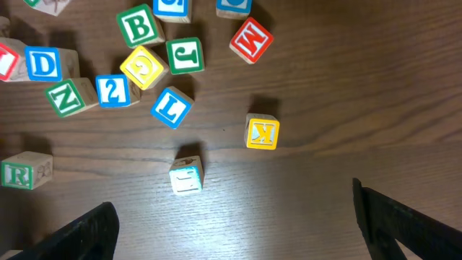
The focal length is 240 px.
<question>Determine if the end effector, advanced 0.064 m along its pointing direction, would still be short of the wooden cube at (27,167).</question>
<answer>Yep.</answer>
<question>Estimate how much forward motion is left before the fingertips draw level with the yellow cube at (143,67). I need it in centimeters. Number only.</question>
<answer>14.7</answer>
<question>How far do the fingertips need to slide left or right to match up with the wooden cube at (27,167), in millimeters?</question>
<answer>204 to the left</answer>
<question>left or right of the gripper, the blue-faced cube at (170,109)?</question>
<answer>left</answer>
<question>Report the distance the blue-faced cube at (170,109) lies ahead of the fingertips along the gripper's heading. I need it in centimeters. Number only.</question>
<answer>14.1</answer>
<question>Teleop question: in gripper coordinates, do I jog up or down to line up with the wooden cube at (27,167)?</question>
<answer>down</answer>
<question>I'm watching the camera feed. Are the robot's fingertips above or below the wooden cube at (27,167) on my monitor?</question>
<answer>Below.</answer>
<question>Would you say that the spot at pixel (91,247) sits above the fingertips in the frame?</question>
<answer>Nope.</answer>
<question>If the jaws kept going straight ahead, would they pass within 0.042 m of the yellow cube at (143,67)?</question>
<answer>Nope.</answer>
